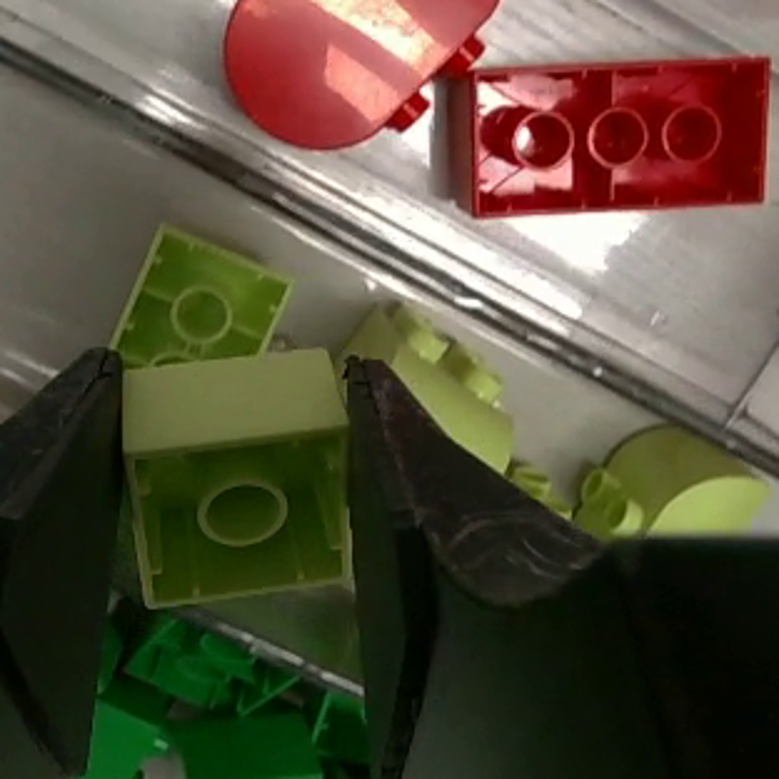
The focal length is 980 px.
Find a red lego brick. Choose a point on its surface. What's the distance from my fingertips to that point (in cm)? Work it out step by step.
Where the fingertips would meet: at (238, 379), depth ≈ 14.9 cm
Red lego brick: at (600, 136), depth ≈ 21.3 cm
Ahead = object depth − fingertip depth = 21.3 − 14.9 = 6.4 cm
Right of the fingertips ≈ 7.7 cm
Down from the fingertips ≈ -4.6 cm
Distance = √(ahead² + right² + down²) = √(6.4² + 7.7² + (-4.6)²) = 11.0 cm
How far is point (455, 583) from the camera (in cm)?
6.2
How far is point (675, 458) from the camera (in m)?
0.23
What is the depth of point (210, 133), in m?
0.23
